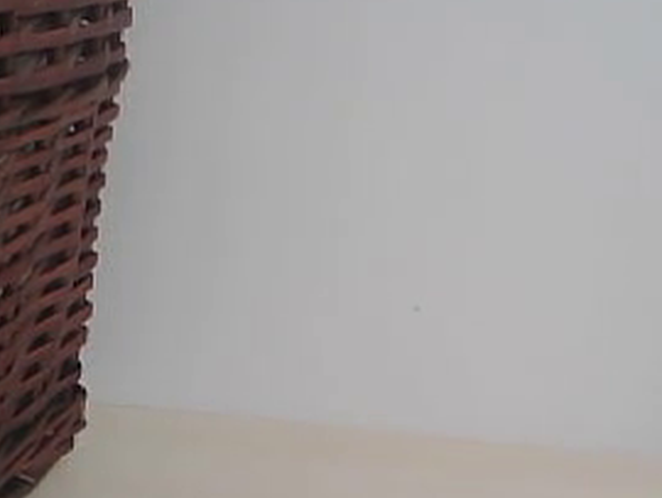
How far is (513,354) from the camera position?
2.143 ft

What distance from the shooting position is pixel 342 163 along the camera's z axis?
24.27 inches

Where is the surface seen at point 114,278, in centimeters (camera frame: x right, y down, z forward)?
(-11.2, 1.6, 64.1)

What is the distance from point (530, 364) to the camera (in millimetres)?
655

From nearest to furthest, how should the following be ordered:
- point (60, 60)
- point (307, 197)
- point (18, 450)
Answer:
1. point (60, 60)
2. point (18, 450)
3. point (307, 197)

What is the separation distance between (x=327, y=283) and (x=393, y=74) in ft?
0.382

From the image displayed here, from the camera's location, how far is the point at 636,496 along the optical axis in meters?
0.630

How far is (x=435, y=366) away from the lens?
2.155 feet

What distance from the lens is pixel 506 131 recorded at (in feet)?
1.993

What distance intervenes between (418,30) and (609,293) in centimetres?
17.4

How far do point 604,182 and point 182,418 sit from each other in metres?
0.256

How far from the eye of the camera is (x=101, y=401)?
66.5 centimetres

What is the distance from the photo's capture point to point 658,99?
0.599 metres

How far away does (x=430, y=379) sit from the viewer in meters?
0.660

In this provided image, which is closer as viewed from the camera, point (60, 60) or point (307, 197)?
point (60, 60)

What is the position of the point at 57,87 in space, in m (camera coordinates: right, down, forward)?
(-0.102, -0.060, 0.471)

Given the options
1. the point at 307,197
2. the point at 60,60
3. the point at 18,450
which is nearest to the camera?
the point at 60,60

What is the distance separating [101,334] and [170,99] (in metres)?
0.134

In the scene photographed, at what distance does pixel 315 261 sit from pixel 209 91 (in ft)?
0.335

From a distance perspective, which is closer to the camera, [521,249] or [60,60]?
[60,60]

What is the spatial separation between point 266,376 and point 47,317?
0.159 m

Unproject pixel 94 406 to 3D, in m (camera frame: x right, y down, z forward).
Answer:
(-0.125, 0.084, 0.657)
